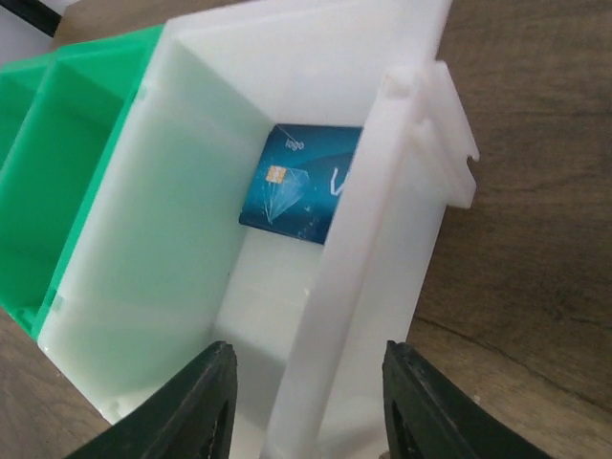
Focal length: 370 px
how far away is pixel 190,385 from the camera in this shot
6.8 centimeters
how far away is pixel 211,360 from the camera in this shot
7.9 centimeters
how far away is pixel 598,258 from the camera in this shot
12.0 centimeters
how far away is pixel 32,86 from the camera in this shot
28.3 centimeters
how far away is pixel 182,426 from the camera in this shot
6.1 centimeters
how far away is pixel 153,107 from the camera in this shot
14.9 centimeters
